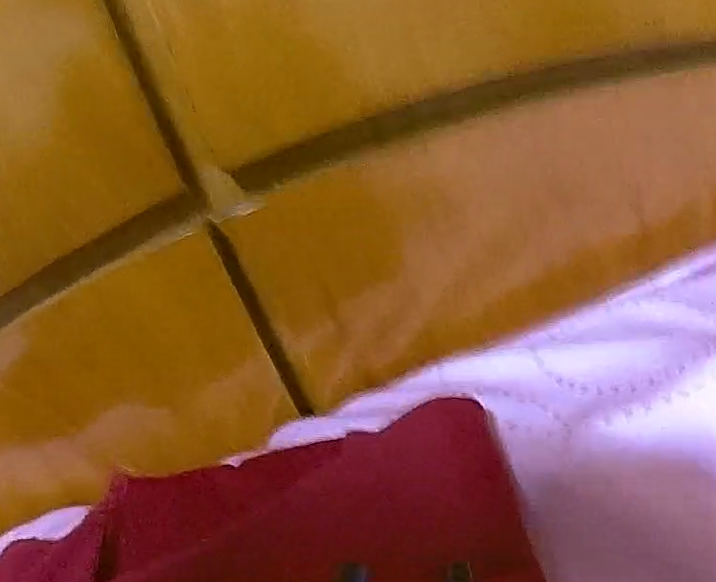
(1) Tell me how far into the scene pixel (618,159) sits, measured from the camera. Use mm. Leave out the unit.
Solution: 353
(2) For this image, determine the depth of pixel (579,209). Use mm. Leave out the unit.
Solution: 365
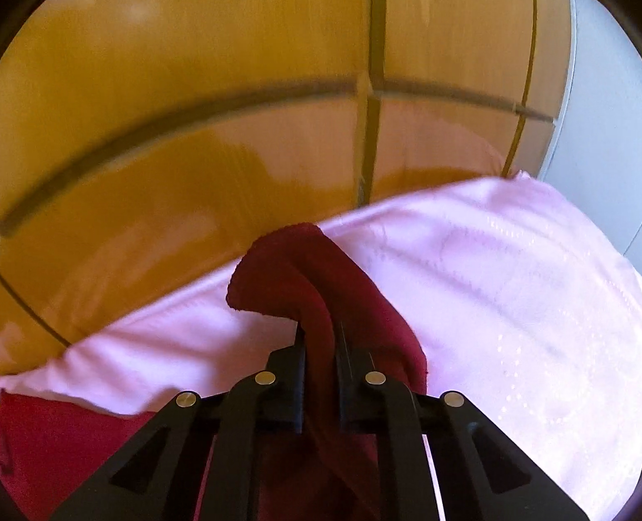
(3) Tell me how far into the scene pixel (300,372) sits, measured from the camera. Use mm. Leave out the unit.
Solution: 83
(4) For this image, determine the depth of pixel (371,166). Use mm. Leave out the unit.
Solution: 266
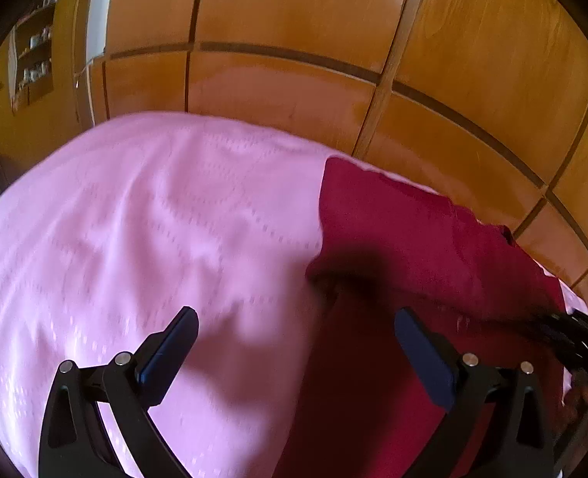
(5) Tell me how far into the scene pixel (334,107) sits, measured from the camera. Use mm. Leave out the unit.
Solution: 352
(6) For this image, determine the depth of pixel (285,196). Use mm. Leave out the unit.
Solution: 235
